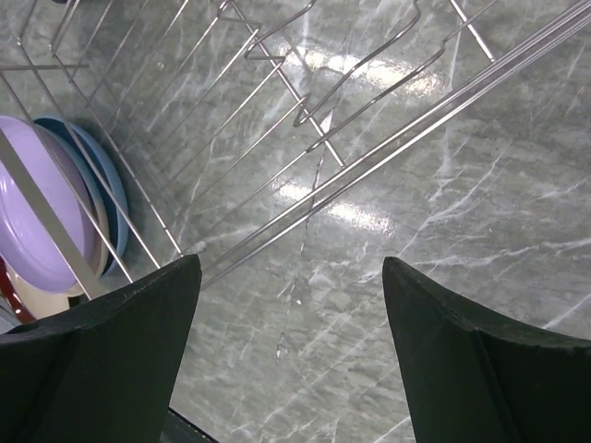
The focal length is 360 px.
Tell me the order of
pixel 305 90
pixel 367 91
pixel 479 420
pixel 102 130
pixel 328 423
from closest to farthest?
pixel 479 420
pixel 367 91
pixel 305 90
pixel 328 423
pixel 102 130

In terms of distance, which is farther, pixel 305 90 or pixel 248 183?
pixel 248 183

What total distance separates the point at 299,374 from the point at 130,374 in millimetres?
299

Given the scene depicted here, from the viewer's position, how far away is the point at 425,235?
0.27 m

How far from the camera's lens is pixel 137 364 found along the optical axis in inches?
3.72

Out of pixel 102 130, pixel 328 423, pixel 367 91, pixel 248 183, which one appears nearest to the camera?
pixel 367 91

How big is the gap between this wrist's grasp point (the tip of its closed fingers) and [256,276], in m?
0.21

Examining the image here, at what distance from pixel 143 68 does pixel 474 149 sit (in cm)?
30.7

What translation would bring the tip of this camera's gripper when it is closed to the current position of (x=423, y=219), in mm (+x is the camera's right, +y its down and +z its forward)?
(94, -19, 117)

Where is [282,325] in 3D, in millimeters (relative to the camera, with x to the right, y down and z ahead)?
(-20, 104, 357)

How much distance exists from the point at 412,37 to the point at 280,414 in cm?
38.1

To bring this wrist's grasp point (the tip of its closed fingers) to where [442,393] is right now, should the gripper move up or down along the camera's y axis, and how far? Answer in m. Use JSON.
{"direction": "down", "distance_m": 0.023}

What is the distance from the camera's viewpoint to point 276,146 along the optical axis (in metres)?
0.31

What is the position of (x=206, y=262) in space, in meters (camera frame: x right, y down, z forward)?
(-0.101, 0.045, 0.383)

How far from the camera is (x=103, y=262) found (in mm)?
399

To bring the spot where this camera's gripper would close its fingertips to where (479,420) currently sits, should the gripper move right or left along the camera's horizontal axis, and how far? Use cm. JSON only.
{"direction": "right", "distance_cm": 3.9}

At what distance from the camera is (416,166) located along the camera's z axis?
0.26 m

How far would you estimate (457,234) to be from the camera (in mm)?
258

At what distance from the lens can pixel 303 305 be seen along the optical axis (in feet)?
1.11

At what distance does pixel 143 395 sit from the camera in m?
0.10

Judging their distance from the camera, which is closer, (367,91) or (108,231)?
(367,91)

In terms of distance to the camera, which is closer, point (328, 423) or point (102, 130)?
point (328, 423)

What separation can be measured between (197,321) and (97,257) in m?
0.13

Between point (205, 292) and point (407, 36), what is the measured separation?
0.31 m

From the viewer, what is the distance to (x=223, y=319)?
0.39 metres

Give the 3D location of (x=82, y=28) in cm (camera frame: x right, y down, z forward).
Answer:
(-22.9, -19.9, 37.3)

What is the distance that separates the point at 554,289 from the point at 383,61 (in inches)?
7.57
